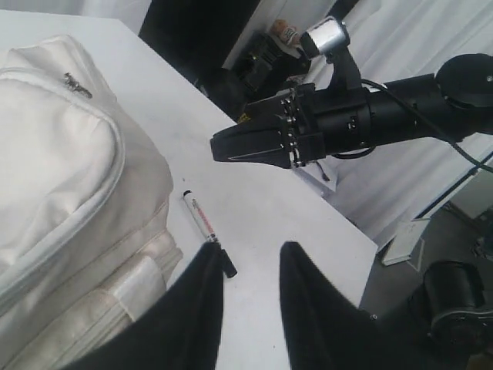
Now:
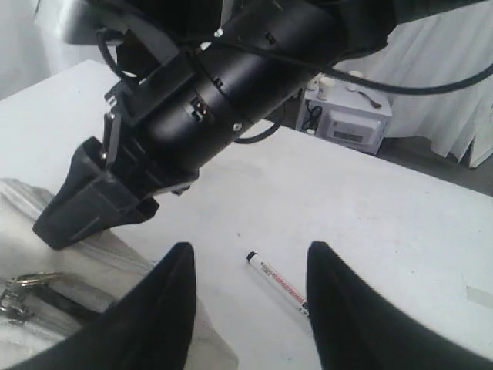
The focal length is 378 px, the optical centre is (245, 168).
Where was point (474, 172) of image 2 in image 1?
[384, 269]
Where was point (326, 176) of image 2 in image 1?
[264, 177]
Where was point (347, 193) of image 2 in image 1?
[273, 193]
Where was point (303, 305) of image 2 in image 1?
[211, 235]
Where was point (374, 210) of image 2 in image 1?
[287, 212]
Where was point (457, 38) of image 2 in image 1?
[406, 151]
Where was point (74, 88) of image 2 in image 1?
[97, 33]
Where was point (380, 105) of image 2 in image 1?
[328, 179]
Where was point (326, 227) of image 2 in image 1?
[248, 204]
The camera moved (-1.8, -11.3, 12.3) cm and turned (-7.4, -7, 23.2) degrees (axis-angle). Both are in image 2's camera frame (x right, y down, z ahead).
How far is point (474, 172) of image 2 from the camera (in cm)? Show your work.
Match in image 1: (384, 269)
Lens distortion: small
Corrected for the turn = (384, 269) rotated by (7.4, 7, -23.2) degrees = (456, 149)
Parallax in y = 149 - 172 = -23 px
Pixels from centre = 149 - 168 = -19 px
Depth = (focal length × move down - pixels from centre × move ahead) / parallax = (378 × (-11.3) - (-19) × 12.3) / (-23) = (-4271.4 - (-233.7)) / (-23) = -4037.7 / (-23) = 175.6 cm
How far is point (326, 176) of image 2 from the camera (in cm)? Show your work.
Match in image 1: (264, 177)
Lens distortion: small
Corrected for the turn = (264, 177) rotated by (7.4, 7, -23.2) degrees = (302, 111)
Parallax in y = 111 - 176 = -65 px
Pixels from centre = 111 - 168 = -57 px
Depth = (focal length × move down - pixels from centre × move ahead) / parallax = (378 × (-11.3) - (-57) × 12.3) / (-65) = (-4271.4 - (-701.1)) / (-65) = -3570.3 / (-65) = 54.9 cm
